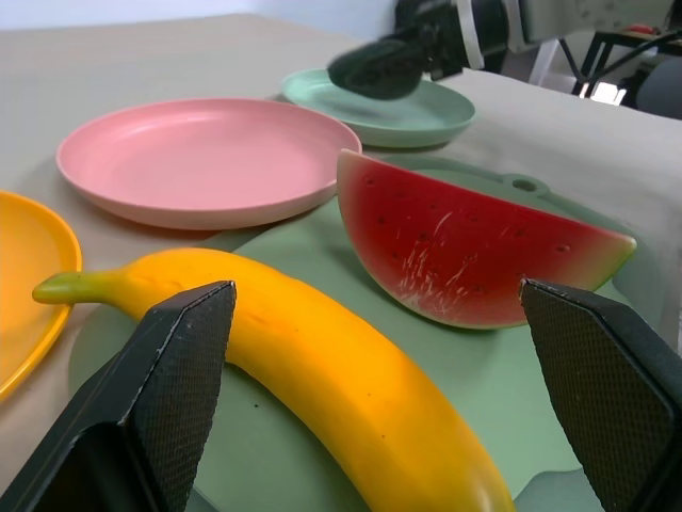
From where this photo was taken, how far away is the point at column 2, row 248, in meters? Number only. 0.201
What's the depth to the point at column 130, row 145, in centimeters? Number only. 31.0
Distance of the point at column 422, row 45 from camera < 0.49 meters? yep
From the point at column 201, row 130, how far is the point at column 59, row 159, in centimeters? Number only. 12.3
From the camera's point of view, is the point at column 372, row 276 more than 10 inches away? nope
